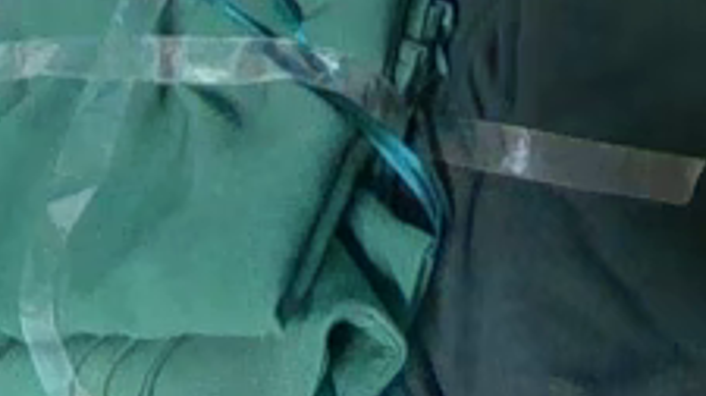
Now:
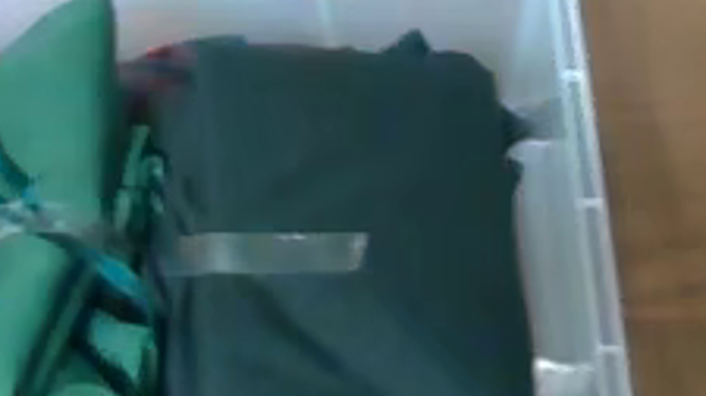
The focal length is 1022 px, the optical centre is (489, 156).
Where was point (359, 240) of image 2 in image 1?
[694, 167]
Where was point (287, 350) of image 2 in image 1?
[586, 289]
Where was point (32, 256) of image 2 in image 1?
[304, 118]
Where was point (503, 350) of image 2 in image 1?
out of view
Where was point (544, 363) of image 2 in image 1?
out of view
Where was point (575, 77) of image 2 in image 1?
out of view
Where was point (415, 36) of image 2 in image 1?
out of view
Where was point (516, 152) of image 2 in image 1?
out of view
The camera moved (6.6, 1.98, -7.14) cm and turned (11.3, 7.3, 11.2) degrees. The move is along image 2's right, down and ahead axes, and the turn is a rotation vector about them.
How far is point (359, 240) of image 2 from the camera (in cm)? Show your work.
Match in image 1: (694, 167)
Lens distortion: small
With the camera's turn undone = (694, 167) rotated by (-11.3, -7.3, -11.2) degrees = (582, 341)
Parallax in x = 582 - 359 = 223 px
Pixels from centre = 582 - 489 = 93 px
Depth = (focal length × move right - pixels from centre × move ahead) / parallax = (1022 × 6.6 - 93 × (-7.14)) / 223 = (6745.2 - (-664.02)) / 223 = 7409.22 / 223 = 33.2 cm
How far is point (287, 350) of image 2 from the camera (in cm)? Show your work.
Match in image 1: (586, 289)
Lens distortion: small
With the camera's turn undone = (586, 289) rotated by (-11.3, -7.3, -11.2) degrees = (502, 490)
Parallax in x = 502 - 287 = 215 px
Pixels from centre = 502 - 489 = 13 px
Depth = (focal length × move right - pixels from centre × move ahead) / parallax = (1022 × 6.6 - 13 × (-7.14)) / 215 = (6745.2 - (-92.82)) / 215 = 6838.02 / 215 = 31.8 cm
